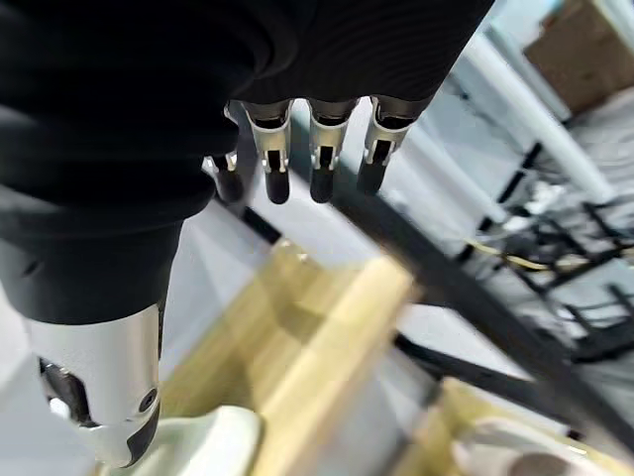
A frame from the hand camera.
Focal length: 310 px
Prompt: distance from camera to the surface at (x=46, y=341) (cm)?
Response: 6.6 centimetres

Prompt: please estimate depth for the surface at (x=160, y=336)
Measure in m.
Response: 0.085 metres

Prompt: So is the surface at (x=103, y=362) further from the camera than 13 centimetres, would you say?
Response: no

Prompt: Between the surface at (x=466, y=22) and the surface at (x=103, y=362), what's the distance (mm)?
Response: 106 millimetres

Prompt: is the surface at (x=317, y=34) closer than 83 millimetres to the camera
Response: yes

